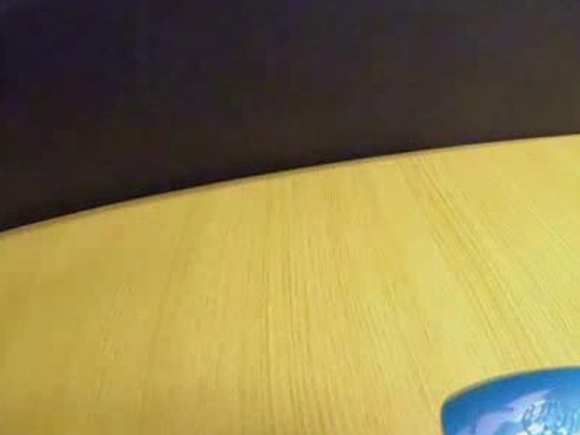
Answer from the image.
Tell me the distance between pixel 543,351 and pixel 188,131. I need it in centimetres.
roughly 35.9cm
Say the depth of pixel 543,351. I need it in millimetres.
roughly 238mm
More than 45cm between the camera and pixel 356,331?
no
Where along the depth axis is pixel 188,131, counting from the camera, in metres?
roughly 0.431m
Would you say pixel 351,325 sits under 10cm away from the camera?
no
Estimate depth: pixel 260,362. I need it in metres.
roughly 0.291m
